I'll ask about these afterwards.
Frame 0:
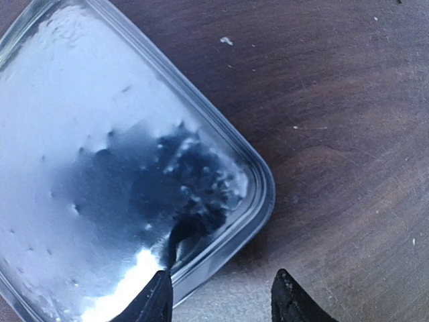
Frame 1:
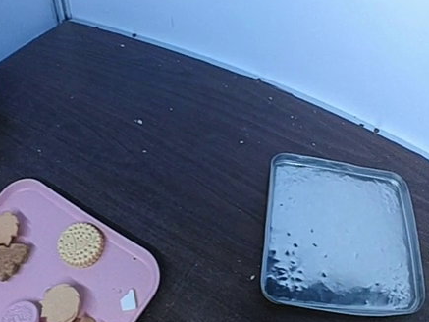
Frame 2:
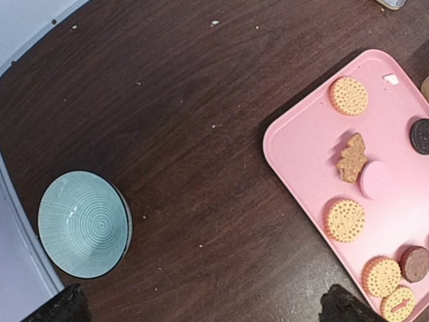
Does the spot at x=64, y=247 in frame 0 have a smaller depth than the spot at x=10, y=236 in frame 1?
Yes
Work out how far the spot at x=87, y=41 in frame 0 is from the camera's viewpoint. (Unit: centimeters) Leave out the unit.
10.0
